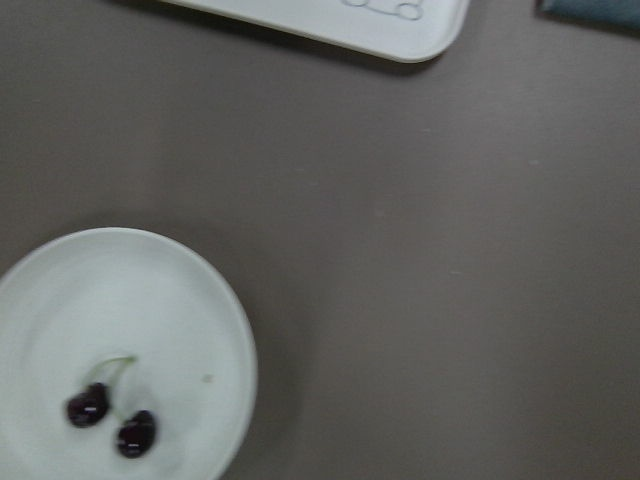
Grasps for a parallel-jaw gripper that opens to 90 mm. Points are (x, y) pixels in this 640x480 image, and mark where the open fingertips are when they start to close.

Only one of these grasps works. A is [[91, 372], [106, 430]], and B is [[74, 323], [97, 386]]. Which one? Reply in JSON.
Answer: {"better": "A", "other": "finger_hits_object"}

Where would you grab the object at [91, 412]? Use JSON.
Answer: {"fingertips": [[84, 371], [110, 434]]}

